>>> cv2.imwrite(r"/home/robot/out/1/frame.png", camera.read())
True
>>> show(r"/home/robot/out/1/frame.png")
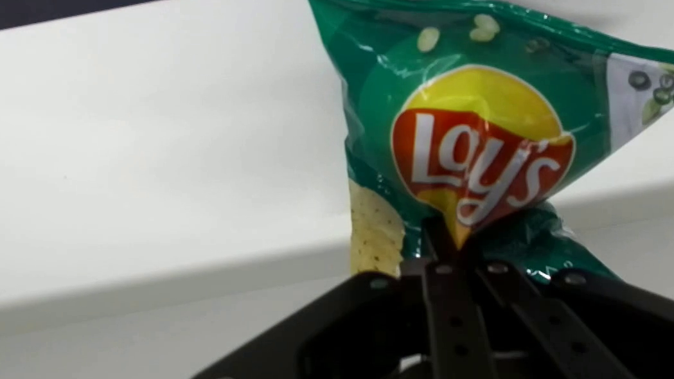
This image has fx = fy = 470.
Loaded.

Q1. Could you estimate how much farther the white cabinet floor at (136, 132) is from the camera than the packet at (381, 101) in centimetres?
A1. about 7.9 cm

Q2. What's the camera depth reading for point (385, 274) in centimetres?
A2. about 12.2 cm

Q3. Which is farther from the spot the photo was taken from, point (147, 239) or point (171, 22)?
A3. point (147, 239)

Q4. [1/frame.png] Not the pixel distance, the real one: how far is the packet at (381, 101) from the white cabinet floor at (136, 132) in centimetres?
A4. about 13.3 cm

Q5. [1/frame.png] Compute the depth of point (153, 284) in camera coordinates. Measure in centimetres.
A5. about 39.5 cm

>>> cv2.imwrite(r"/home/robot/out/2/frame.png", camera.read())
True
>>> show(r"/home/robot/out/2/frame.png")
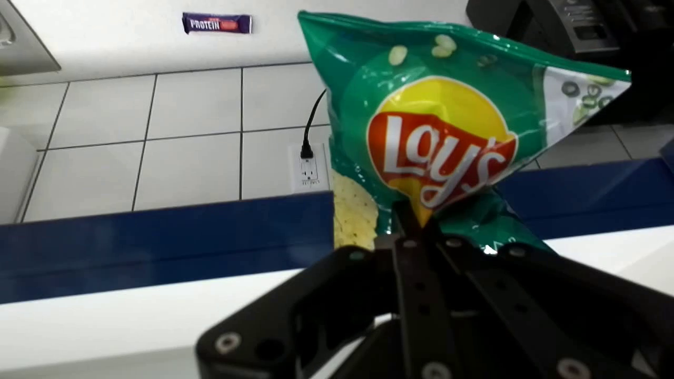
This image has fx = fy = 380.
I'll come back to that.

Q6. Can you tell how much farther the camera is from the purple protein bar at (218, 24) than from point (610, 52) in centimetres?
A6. about 29.3 cm

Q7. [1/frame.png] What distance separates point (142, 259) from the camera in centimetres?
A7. about 35.1 cm

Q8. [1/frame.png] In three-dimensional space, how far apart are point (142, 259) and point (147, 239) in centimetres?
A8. about 3.5 cm

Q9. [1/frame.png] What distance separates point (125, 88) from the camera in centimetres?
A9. about 19.8 cm

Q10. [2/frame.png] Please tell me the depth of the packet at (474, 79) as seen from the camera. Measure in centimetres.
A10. about 13.6 cm

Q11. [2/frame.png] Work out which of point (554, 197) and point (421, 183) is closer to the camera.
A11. point (421, 183)

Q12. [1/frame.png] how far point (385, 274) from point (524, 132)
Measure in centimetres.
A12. about 5.8 cm

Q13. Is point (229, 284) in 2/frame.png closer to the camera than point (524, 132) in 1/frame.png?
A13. no

